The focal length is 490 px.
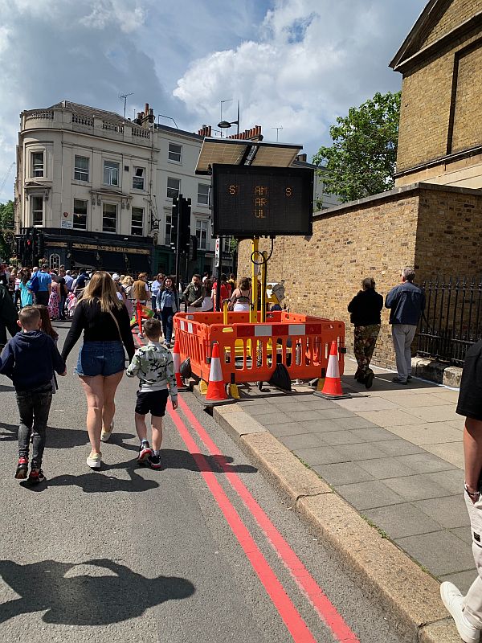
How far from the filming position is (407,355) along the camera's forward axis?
8500mm

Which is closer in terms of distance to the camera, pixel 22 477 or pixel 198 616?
pixel 198 616

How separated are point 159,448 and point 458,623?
311 centimetres

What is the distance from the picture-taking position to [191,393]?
26.3 feet

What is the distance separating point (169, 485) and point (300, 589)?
5.71 ft

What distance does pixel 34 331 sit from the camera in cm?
435

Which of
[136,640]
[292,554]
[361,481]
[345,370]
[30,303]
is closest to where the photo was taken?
[136,640]

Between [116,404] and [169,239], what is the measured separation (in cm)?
3353

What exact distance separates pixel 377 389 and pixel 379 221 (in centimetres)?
403

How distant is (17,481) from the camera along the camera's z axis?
169 inches

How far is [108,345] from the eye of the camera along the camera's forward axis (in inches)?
187

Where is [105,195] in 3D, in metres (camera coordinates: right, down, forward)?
(-10.45, -9.70, 37.81)

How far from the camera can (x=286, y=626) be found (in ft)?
8.56

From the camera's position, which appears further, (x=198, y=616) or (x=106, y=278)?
(x=106, y=278)

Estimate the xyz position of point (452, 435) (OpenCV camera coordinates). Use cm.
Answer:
(241, 129, 557)

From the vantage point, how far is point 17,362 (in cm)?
426

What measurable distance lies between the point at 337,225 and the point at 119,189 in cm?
3034

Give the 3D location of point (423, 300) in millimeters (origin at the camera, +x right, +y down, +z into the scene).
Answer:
(3095, -360, 8297)

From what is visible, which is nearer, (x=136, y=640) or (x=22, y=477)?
(x=136, y=640)

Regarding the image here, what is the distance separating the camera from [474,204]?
31.7 feet

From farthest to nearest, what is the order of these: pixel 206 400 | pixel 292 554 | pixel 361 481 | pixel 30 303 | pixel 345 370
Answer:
pixel 30 303 → pixel 345 370 → pixel 206 400 → pixel 361 481 → pixel 292 554

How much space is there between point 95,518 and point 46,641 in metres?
1.31

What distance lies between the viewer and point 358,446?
511 cm
